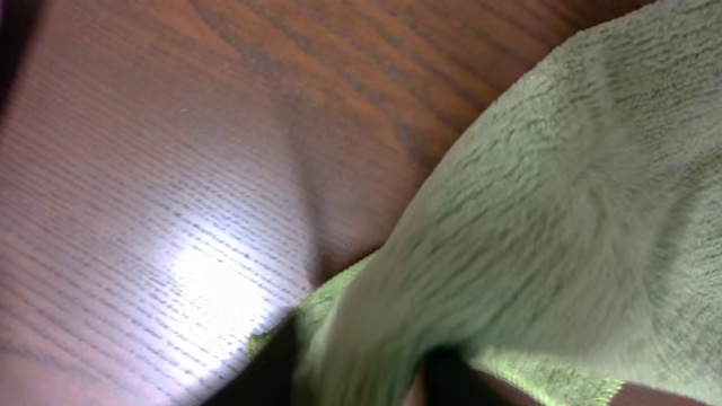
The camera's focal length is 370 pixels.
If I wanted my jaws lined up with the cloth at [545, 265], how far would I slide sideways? 7.9 cm to the right
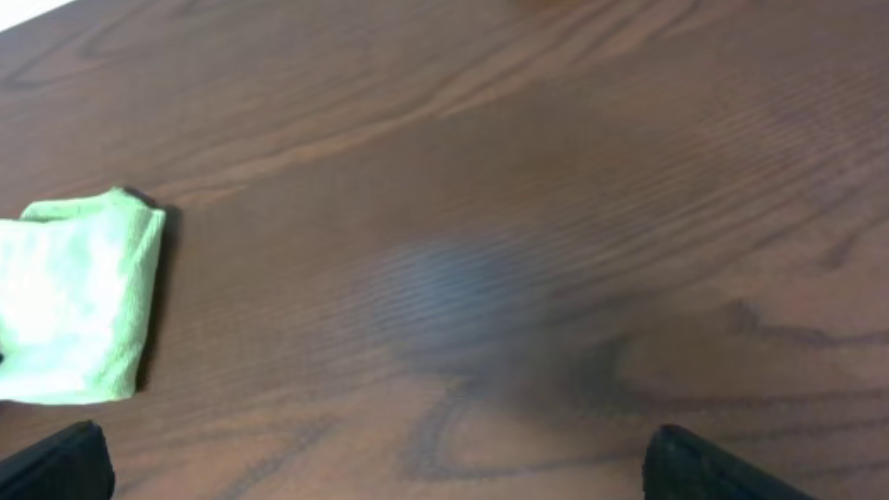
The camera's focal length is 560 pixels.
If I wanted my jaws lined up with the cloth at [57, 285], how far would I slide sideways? 20.4 cm to the left
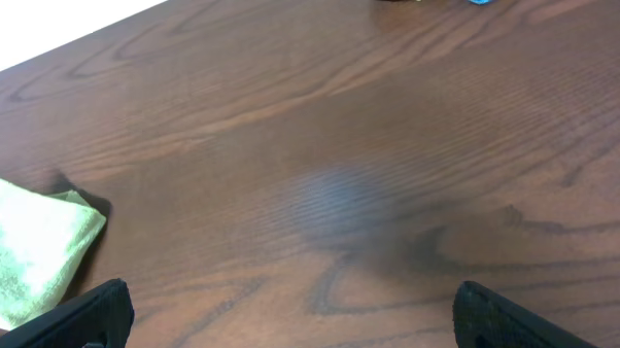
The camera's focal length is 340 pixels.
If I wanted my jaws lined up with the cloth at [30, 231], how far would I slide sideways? 28.7 cm to the left
